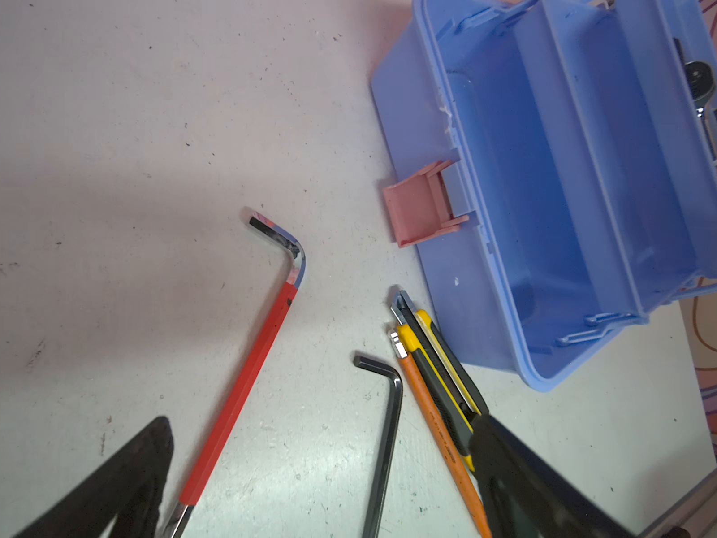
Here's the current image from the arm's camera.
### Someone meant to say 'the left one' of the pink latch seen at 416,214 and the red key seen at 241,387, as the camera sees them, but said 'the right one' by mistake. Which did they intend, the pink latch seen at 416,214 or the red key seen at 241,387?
the red key

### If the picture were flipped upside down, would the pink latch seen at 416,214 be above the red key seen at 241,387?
no

